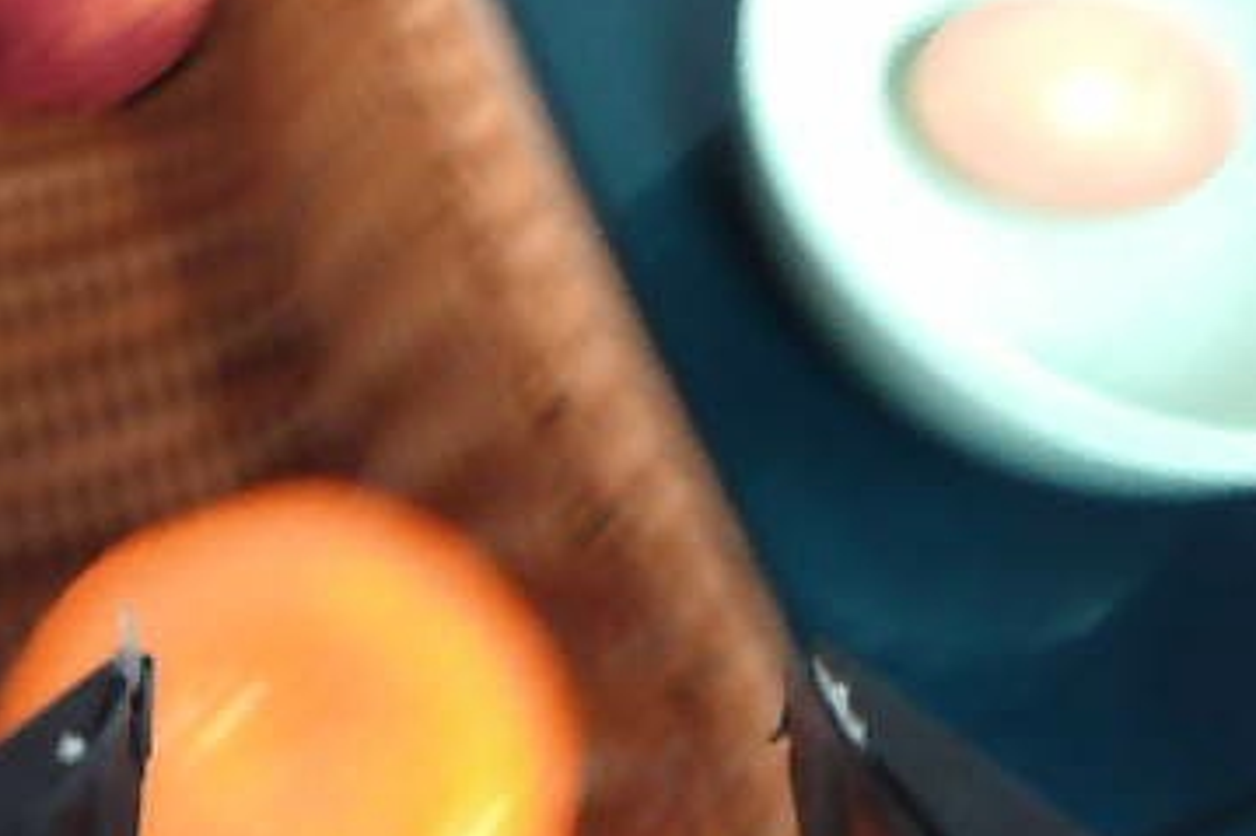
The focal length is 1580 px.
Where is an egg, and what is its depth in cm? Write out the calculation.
Position in the image: (1065, 99)
Edges: (907, 103), (1236, 103)
Apparent size = 1236 - 907 = 329 px
True size ≈ 6.6 cm
Distance from the camera = focal length × true size / apparent size = 1580 × 6.6 / 329 = 31.7 cm
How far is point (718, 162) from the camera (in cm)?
32.4
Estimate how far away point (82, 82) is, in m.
0.265
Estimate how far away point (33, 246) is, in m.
0.282
